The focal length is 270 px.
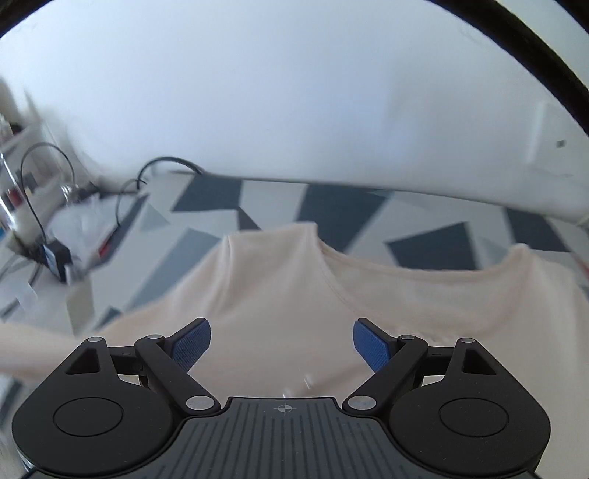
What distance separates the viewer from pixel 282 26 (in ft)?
0.73

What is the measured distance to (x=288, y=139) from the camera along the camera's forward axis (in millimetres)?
332

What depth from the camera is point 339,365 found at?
0.17m

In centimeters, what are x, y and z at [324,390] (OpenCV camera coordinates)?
(2.9, 8.8, 16.8)

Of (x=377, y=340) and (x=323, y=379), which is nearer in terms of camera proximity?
(x=377, y=340)

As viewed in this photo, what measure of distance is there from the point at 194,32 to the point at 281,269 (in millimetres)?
309

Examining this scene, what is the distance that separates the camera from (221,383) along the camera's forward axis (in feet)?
0.58

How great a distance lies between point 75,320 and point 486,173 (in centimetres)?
54.6

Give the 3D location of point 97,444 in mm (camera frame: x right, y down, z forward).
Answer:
(-37, 37, 36)

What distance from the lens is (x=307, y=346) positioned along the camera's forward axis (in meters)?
0.18

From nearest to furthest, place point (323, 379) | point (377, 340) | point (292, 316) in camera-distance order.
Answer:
point (377, 340) → point (323, 379) → point (292, 316)

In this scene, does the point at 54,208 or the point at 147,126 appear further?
the point at 54,208

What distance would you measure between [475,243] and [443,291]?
9.0 centimetres

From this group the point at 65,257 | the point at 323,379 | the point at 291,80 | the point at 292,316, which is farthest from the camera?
the point at 65,257

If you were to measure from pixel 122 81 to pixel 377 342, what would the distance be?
47.8cm

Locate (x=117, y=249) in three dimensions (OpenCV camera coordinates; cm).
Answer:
(-23.6, -1.2, 34.9)

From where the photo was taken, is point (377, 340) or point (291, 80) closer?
point (377, 340)

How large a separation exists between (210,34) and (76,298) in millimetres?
383

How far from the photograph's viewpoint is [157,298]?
27.4 centimetres

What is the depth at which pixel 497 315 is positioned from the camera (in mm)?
183

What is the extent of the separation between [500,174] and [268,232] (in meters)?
0.30

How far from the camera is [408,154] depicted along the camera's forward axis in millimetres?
290

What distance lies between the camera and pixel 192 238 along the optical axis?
1.075 feet
